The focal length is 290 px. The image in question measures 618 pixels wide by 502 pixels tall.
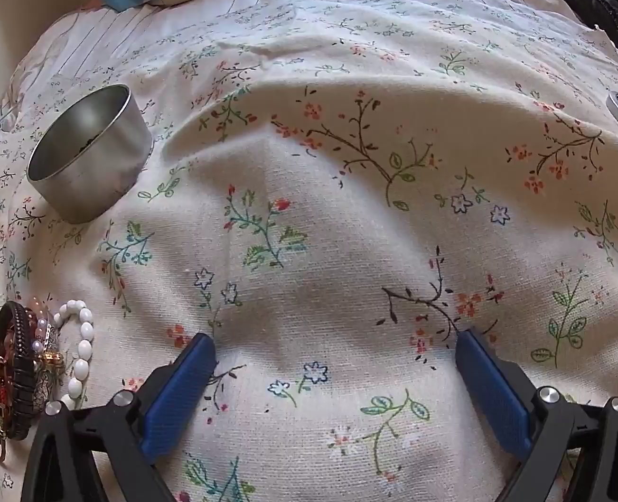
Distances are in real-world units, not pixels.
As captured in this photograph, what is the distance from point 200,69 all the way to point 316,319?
227 mm

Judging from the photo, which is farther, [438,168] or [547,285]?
[438,168]

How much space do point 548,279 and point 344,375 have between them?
87mm

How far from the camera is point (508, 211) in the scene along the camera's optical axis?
10.2 centimetres

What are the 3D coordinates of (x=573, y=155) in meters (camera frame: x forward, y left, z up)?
(0.091, -0.125, 0.048)

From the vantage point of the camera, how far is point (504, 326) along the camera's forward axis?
0.295 ft

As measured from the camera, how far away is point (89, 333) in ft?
0.361

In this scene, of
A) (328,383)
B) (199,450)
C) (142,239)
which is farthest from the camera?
(142,239)

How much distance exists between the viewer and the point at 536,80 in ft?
0.446

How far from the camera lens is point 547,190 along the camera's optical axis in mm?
102

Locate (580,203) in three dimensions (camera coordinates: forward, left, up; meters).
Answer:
(0.096, -0.133, 0.025)

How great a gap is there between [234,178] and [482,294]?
0.399 feet

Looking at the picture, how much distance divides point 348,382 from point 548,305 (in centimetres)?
8.2

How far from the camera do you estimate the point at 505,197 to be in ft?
0.343

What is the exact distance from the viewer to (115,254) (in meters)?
0.131

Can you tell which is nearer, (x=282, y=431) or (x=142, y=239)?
(x=282, y=431)

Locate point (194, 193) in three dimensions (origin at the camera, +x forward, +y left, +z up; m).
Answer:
(0.141, 0.059, 0.029)

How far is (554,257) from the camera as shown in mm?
87

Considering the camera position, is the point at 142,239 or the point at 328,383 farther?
the point at 142,239

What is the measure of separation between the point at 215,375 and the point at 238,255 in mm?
49

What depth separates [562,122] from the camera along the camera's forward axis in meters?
0.088

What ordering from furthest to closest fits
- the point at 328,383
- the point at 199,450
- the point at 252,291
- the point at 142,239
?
the point at 142,239 → the point at 252,291 → the point at 328,383 → the point at 199,450

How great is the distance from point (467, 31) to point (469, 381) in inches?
11.10
